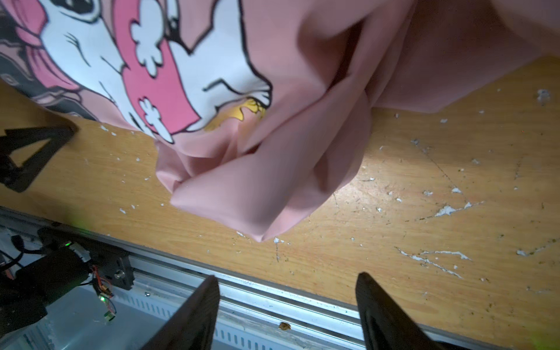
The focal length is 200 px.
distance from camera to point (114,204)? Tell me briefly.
28.0 centimeters, roughly.
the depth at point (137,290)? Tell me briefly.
The depth is 32.4 centimeters.
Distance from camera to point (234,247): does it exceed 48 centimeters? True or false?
false
